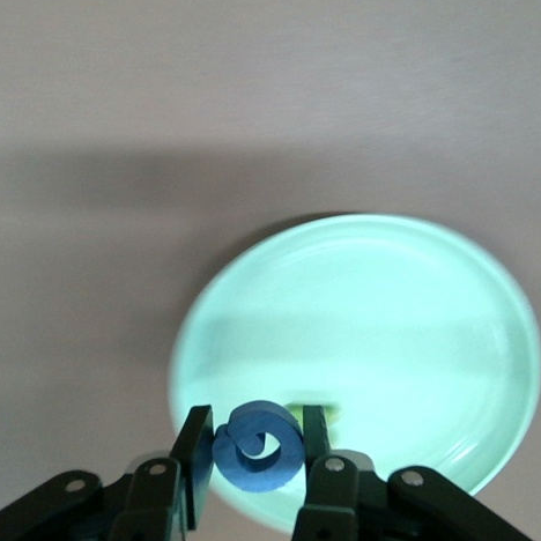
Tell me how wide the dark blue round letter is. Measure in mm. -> Around 31 millimetres across.
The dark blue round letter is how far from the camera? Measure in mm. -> 152 millimetres, roughly.
